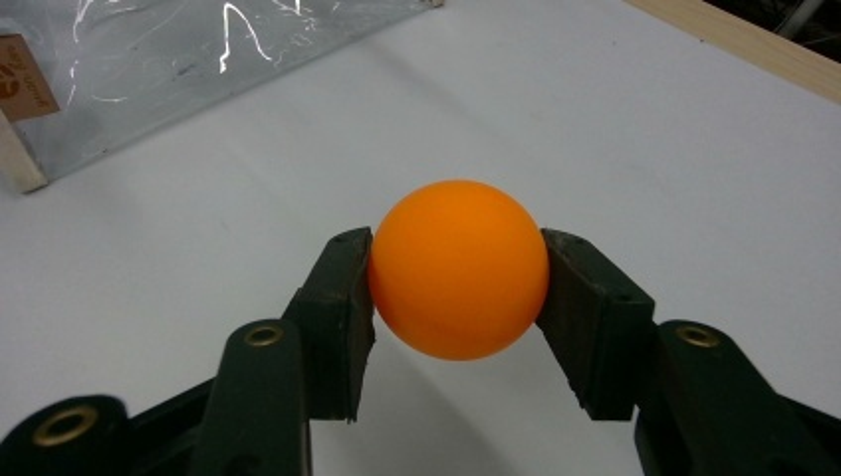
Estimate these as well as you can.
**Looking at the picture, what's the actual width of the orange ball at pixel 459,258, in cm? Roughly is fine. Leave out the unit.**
4

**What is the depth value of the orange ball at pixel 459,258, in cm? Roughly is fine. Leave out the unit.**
8

